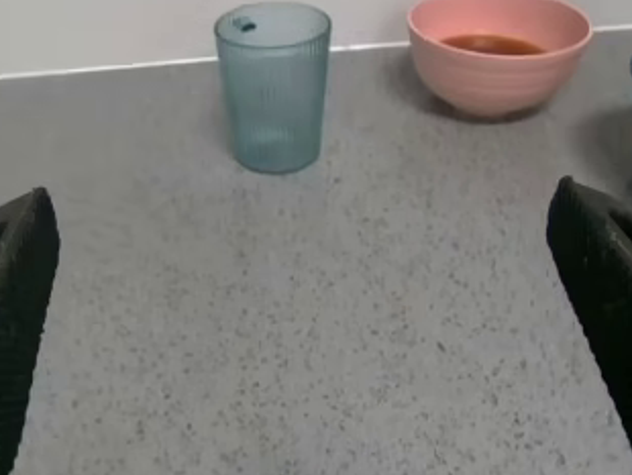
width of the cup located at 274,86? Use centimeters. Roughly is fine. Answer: 7 centimeters
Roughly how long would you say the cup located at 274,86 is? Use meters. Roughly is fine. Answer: 0.13 meters
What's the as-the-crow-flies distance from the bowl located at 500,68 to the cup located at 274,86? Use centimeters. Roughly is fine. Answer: 18 centimeters
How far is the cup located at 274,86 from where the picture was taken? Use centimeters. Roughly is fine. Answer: 46 centimeters
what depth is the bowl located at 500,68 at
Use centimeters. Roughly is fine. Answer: 50 centimeters
